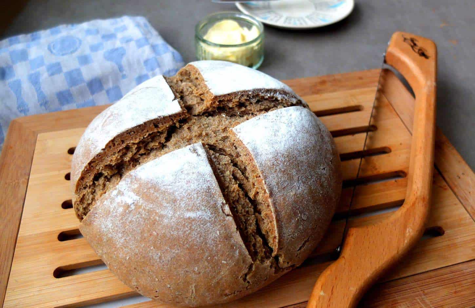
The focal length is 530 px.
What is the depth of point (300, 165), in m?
0.44
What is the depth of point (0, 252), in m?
0.47
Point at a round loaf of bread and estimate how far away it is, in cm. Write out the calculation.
Pixel: (205, 184)
Endpoints: (76, 212), (336, 155)
Size in the image = √((336 − 76)² + (212 − 155)²) = 266 px
Physical size ≈ 21.8 cm
Distance from the camera = focal length × physical size / size in the image = 530 × 21.8 / 266 = 43.4 cm
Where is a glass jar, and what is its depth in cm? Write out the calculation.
Pixel: (230, 51)
Endpoints: (195, 34), (263, 47)
Size in the image = √((263 − 195)² + (47 − 34)²) = 69 px
Physical size ≈ 8.8 cm
Distance from the camera = focal length × physical size / size in the image = 530 × 8.8 / 69 = 67.6 cm
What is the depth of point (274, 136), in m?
0.44
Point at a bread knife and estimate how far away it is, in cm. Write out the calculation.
Pixel: (417, 201)
Endpoints: (352, 307), (432, 43)
Size in the image = √((432 − 352)² + (307 − 43)²) = 276 px
Physical size ≈ 23.8 cm
Distance from the camera = focal length × physical size / size in the image = 530 × 23.8 / 276 = 45.7 cm
